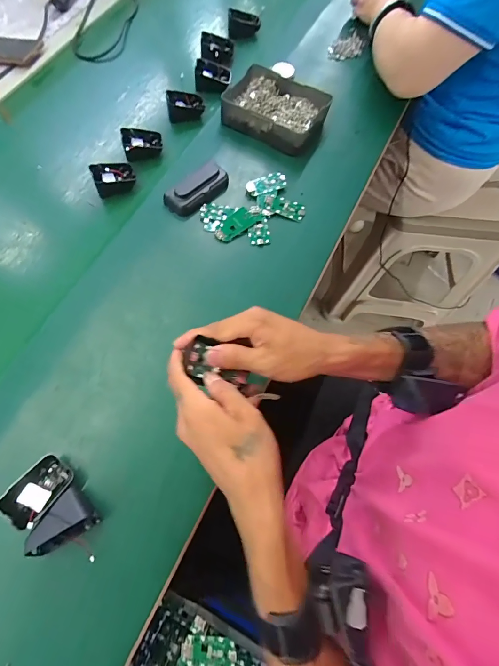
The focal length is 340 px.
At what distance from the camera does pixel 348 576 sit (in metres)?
0.28

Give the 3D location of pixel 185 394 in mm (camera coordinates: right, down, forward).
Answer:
(-57, 51, 285)

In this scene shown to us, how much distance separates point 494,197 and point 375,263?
0.29 metres

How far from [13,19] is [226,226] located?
2.840ft

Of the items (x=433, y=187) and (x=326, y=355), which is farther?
(x=433, y=187)

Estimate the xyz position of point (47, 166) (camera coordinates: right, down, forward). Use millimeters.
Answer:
(-517, -426, 783)

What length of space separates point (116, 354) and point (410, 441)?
342mm

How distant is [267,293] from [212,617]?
403 millimetres

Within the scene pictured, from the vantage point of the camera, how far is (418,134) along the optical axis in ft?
2.34

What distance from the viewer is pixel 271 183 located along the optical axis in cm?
54.7

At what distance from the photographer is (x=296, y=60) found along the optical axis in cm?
65.8

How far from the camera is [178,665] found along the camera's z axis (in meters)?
0.41

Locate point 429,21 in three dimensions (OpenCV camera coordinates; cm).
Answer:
(26.1, -46.8, 53.8)

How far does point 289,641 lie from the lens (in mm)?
263

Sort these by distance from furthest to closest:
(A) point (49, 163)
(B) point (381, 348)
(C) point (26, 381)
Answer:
(A) point (49, 163)
(C) point (26, 381)
(B) point (381, 348)

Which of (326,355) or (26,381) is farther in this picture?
(26,381)

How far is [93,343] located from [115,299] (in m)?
0.07

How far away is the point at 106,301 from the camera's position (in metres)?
0.45

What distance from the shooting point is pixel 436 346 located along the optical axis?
385mm

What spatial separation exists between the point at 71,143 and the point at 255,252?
0.63 meters

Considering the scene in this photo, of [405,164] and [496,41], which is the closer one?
[496,41]

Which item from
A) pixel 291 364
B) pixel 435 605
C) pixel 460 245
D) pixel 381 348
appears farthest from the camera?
pixel 460 245

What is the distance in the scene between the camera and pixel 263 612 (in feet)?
0.89
